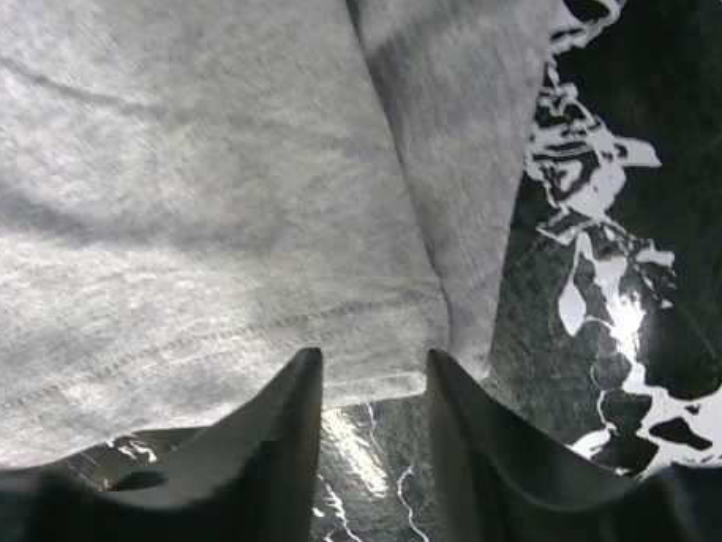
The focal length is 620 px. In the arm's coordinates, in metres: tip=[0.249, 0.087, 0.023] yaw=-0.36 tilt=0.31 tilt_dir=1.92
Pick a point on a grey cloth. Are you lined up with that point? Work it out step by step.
Grey cloth: at (161, 166)
Where the gripper would land: (380, 330)
Offset right in the image ~ -0.045 m
Offset up in the image ~ 0.047 m
Image right, in the arm's axes = (cos(yaw), sin(yaw)) = (cos(-0.36), sin(-0.36)) = (0.936, -0.352)
Image up, in the arm's axes = (-sin(yaw), cos(yaw)) = (0.352, 0.936)
Move = offset right * image right + offset up * image up = -0.045 * (0.936, -0.352) + 0.047 * (0.352, 0.936) = (-0.026, 0.060) m
Goal = tip + move = (0.249, 0.087) + (-0.026, 0.060) = (0.223, 0.147) m
Distance to move = sqrt((-0.026)**2 + 0.060**2) = 0.065 m
Lined up (within 0.02 m)? 0.065 >= 0.02, so no
